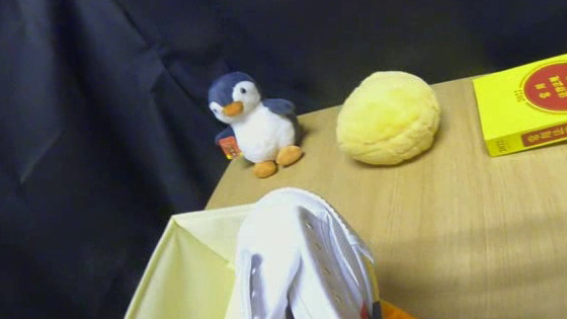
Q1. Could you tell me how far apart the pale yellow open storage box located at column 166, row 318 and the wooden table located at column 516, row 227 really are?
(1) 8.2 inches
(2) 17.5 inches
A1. (2) 17.5 inches

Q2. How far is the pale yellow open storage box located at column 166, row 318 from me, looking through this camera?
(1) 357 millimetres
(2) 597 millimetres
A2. (1) 357 millimetres

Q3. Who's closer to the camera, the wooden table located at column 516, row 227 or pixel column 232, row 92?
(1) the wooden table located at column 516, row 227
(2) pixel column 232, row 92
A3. (1) the wooden table located at column 516, row 227

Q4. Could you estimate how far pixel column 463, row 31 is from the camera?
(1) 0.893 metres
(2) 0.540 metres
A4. (2) 0.540 metres

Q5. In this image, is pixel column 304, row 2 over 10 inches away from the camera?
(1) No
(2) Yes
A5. (2) Yes

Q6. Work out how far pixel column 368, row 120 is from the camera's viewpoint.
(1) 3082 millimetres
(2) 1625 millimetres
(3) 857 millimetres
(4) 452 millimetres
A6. (4) 452 millimetres

